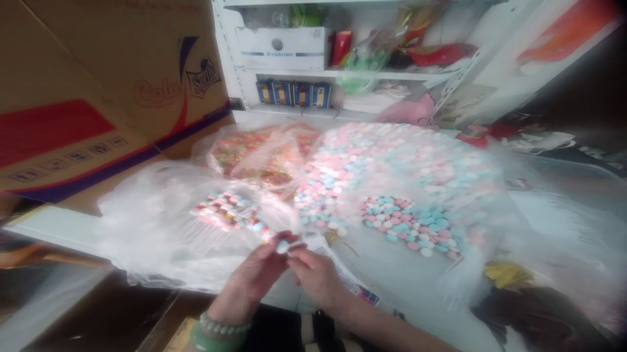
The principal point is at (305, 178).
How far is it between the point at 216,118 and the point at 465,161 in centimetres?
93.4

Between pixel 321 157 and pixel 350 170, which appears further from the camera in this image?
pixel 321 157

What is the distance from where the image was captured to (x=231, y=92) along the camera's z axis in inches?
53.81

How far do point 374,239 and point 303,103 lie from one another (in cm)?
122.9

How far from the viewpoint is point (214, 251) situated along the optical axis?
395 mm

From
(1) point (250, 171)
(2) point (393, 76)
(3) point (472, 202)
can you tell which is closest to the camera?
(3) point (472, 202)

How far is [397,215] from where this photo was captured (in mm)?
456

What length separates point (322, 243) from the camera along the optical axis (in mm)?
412

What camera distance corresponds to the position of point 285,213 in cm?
46.5

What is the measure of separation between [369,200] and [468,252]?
0.935 ft

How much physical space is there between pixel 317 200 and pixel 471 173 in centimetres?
43.9

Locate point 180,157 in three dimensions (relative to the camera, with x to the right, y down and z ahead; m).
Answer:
(-0.475, -0.105, 0.594)

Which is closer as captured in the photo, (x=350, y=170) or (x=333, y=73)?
(x=350, y=170)

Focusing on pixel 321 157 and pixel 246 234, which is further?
pixel 321 157

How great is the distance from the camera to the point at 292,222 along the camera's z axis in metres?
0.452

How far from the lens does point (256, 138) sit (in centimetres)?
63.3

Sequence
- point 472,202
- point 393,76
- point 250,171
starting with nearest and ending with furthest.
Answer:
1. point 472,202
2. point 250,171
3. point 393,76

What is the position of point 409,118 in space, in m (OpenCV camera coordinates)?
(0.507, -0.380, 0.753)

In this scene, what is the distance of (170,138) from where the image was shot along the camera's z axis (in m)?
0.527

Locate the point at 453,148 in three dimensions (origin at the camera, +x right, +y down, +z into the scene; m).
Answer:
(0.438, -0.116, 0.458)

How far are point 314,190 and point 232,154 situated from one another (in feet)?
1.241

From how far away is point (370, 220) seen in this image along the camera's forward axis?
1.479 feet

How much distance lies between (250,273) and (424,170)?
52.8 centimetres
